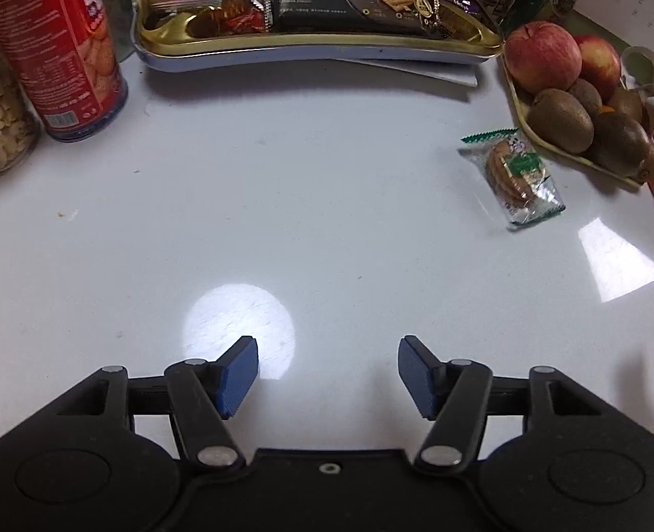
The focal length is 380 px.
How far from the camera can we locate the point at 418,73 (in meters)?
0.27

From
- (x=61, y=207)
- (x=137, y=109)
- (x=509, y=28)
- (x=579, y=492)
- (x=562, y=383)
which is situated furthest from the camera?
(x=509, y=28)

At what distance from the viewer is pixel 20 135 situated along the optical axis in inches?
7.83

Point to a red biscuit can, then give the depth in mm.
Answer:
[53,35], 143 mm

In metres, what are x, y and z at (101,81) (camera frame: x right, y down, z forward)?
(-0.154, -0.124, 0.202)

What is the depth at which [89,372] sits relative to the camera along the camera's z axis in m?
0.18

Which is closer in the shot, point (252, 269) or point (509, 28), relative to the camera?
point (252, 269)

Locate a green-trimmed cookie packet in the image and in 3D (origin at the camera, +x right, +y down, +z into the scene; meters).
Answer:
(516,178), at (0.140, -0.064, 0.251)

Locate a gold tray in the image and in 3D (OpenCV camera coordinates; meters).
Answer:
[277,43], at (-0.033, -0.147, 0.219)

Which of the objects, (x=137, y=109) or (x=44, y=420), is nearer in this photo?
(x=44, y=420)

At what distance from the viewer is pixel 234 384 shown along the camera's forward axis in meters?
0.12

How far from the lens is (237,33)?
8.68 inches

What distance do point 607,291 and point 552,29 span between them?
0.797 ft

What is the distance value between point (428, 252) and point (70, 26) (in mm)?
267

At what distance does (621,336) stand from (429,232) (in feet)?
0.67

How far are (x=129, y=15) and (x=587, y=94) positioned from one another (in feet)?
1.37

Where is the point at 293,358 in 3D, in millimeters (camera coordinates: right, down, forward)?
(-19, 52, 207)

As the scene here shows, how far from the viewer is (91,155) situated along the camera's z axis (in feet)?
0.74

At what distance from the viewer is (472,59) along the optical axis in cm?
26.9

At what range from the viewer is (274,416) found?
194 mm
